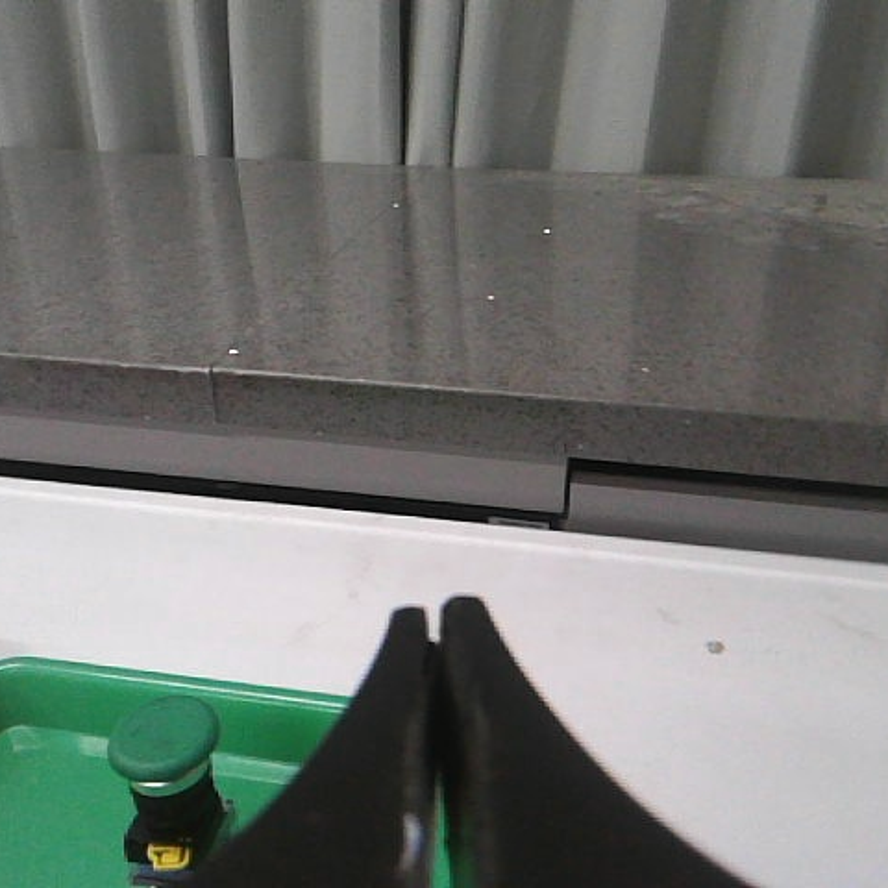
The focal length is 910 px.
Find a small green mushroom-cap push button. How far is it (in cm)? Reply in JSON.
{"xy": [161, 748], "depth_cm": 32.4}
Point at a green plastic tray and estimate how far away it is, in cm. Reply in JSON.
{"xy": [0, 796], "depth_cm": 39.8}
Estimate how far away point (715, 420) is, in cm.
51.1
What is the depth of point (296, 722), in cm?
41.1
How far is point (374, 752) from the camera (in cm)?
7.9
